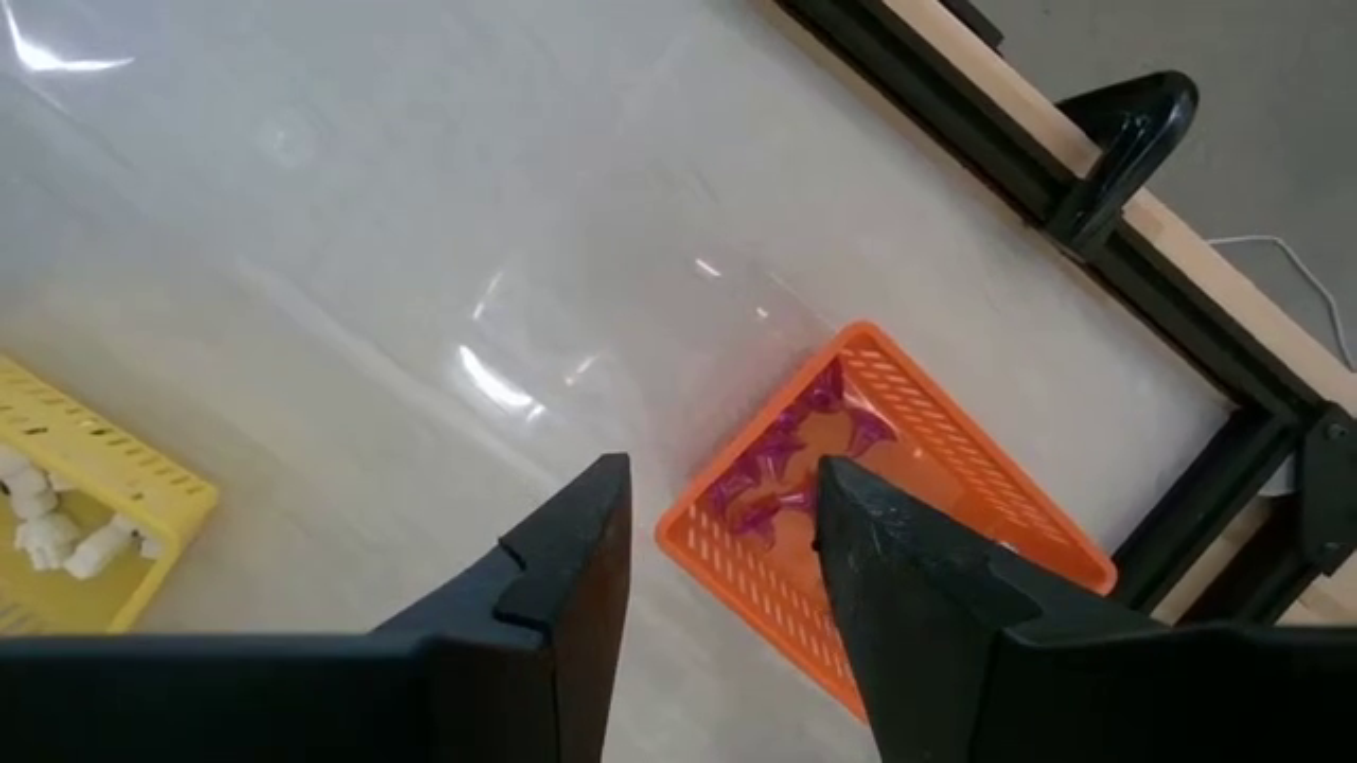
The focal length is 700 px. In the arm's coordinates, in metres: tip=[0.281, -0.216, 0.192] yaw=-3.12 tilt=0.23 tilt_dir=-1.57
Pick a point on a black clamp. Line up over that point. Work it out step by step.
Black clamp: pixel (1133, 115)
Going straight down, the gripper lands at: (696, 365)
Offset right in the image ≈ 0.176 m
Offset up in the image ≈ 0.103 m
Image right, in the arm's axes = (cos(yaw), sin(yaw)) = (cos(-3.12), sin(-3.12)) = (-1.000, -0.022)
Image up, in the arm's axes = (-sin(yaw), cos(yaw)) = (0.022, -1.000)
Move = offset right × image right + offset up × image up = 0.176 × (-1.000, -0.022) + 0.103 × (0.022, -1.000) = (-0.174, -0.107) m
New position = tip + move = (0.281, -0.216) + (-0.174, -0.107) = (0.107, -0.323) m
Distance to move = √((-0.174)² + (-0.107)²) = 0.204 m
Lined up before the move (within 0.02 m)? 0.204 ≥ 0.02, so no
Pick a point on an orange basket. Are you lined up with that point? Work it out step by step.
Orange basket: pixel (940, 458)
Going straight down, the gripper lands at: (696, 365)
Offset right in the image ≈ 0.109 m
Offset up in the image ≈ -0.041 m
Image right, in the arm's axes = (cos(yaw), sin(yaw)) = (cos(-3.12), sin(-3.12)) = (-1.000, -0.022)
Image up, in the arm's axes = (-sin(yaw), cos(yaw)) = (0.022, -1.000)
Move = offset right × image right + offset up × image up = 0.109 × (-1.000, -0.022) + (-0.041) × (0.022, -1.000) = (-0.110, 0.039) m
New position = tip + move = (0.281, -0.216) + (-0.110, 0.039) = (0.171, -0.177) m
Distance to move = √((-0.110)² + 0.039²) = 0.117 m
Lined up (within 0.02 m)? 0.117 ≥ 0.02, so no
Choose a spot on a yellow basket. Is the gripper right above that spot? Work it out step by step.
Yellow basket: pixel (130, 480)
Going straight down, the gripper lands at: (696, 365)
Offset right in the image ≈ -0.212 m
Offset up in the image ≈ -0.036 m
Image right, in the arm's axes = (cos(yaw), sin(yaw)) = (cos(-3.12), sin(-3.12)) = (-1.000, -0.022)
Image up, in the arm's axes = (-sin(yaw), cos(yaw)) = (0.022, -1.000)
Move = offset right × image right + offset up × image up = -0.212 × (-1.000, -0.022) + (-0.036) × (0.022, -1.000) = (0.211, 0.041) m
New position = tip + move = (0.281, -0.216) + (0.211, 0.041) = (0.492, -0.175) m
Distance to move = √(0.211² + 0.041²) = 0.215 m
Lined up (within 0.02 m)? 0.215 ≥ 0.02, so no
